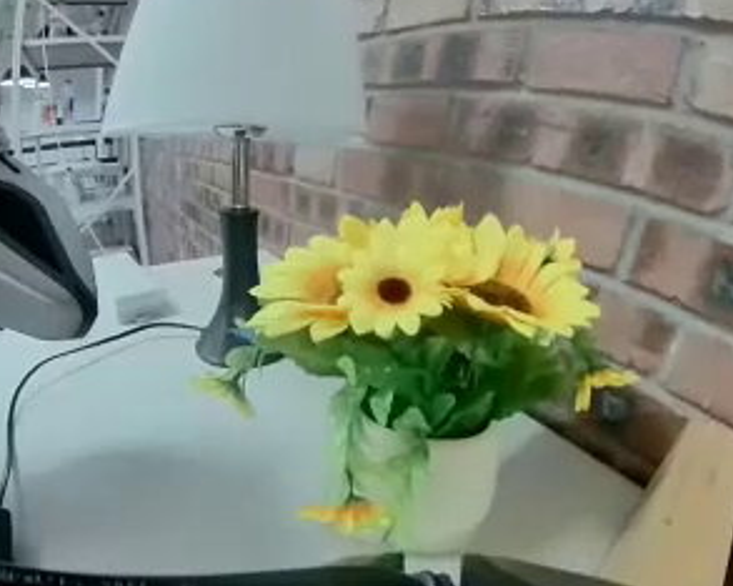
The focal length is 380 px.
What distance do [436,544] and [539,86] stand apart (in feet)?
1.06

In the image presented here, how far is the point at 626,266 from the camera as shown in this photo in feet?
0.73

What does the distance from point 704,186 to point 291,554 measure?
1.061 feet

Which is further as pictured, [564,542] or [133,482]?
[133,482]

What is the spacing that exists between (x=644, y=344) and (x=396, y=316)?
20.8cm

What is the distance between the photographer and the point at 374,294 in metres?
0.13

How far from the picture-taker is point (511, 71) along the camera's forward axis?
27.8 centimetres

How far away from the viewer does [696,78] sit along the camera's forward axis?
171 millimetres

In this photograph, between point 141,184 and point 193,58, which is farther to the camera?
point 141,184

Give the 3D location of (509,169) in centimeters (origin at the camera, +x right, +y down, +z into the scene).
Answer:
(11.3, -10.5, 29.3)

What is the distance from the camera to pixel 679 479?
0.413 feet

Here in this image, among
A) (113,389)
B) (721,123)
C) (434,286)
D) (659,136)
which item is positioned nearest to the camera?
(434,286)

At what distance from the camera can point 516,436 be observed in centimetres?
26.9

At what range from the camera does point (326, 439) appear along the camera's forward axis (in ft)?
0.84

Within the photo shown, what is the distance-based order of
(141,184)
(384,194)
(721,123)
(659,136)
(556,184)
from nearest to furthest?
1. (721,123)
2. (659,136)
3. (556,184)
4. (384,194)
5. (141,184)

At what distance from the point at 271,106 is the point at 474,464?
0.23m

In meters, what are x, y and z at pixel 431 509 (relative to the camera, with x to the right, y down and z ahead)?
(0.029, 0.104, 0.161)

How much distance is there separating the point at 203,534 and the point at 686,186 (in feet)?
1.16

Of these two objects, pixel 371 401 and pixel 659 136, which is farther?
pixel 659 136

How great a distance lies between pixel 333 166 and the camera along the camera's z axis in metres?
0.49

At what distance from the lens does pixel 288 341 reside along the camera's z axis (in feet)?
0.49

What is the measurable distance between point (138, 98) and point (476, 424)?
0.28 m

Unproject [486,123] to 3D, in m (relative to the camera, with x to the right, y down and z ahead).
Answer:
(0.097, -0.147, 0.304)
